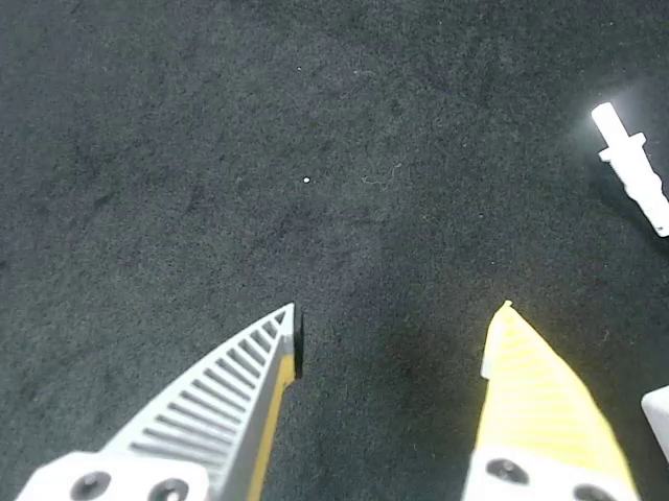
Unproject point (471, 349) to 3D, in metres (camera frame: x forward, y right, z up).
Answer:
(0.174, 0.054, -0.038)

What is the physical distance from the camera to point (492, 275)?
0.18 metres

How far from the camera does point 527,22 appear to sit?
0.20 metres

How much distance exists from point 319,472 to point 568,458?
10.5 centimetres

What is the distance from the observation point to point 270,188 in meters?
0.19

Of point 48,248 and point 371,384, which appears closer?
point 371,384

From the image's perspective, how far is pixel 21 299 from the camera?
0.622 feet

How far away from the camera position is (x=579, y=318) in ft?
0.57

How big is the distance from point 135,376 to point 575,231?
0.18m

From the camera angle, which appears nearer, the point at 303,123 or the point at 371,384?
the point at 371,384

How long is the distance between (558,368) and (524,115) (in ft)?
0.40

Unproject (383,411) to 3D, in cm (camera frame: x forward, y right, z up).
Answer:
(17.1, 2.2, -6.0)

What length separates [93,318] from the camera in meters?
0.19

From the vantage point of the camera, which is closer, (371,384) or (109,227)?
(371,384)

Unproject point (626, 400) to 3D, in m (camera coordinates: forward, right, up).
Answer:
(0.167, 0.107, -0.055)

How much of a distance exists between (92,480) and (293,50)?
0.18 m

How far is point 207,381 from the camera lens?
0.324 feet

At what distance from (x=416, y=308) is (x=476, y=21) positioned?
0.413 ft

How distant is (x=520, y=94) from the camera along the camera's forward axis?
0.20 meters

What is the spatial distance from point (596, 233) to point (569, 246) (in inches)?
0.46

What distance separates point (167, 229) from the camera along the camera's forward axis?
19.3 centimetres
